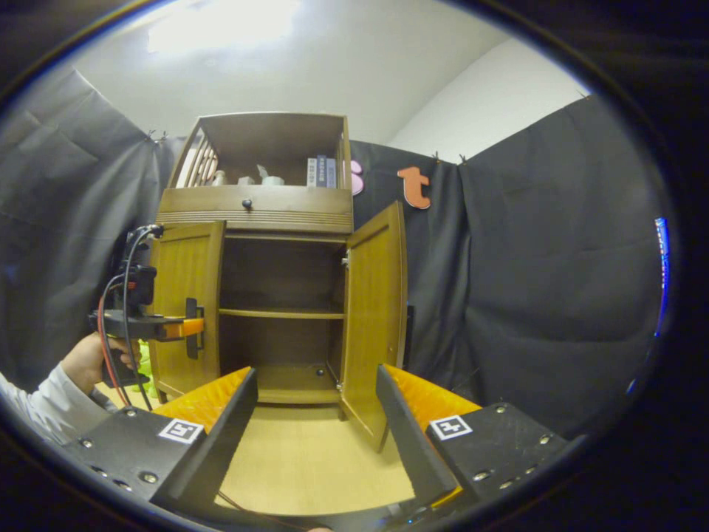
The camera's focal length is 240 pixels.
### From where this photo was taken, how far away is the shoe cabinet at 258,296 (millimetres)?
That's 914 millimetres.

### Could you work out the distance between the surface at 326,168 and the shoe cabinet at 258,296 (millimetres)?
Best guess: 679 millimetres.

### Can you tell how far the surface at 301,179 is from the camera (millimetres)?
It's about 1073 millimetres away.

### Are the camera and the surface at 251,196 separated by more than 300 millimetres?
yep

### does the camera sit more than 640 millimetres from the surface at 326,168
yep

### From the camera's viewpoint, is the surface at 462,382 closer in than the surface at 340,411?
nope

### What depth would a depth sensor at the camera report for the surface at 400,354 (millimetres)?
Its depth is about 353 millimetres.

### What's the distance from my viewpoint to the surface at 281,168 (millimetres)?
It's roughly 1064 millimetres from the lens.

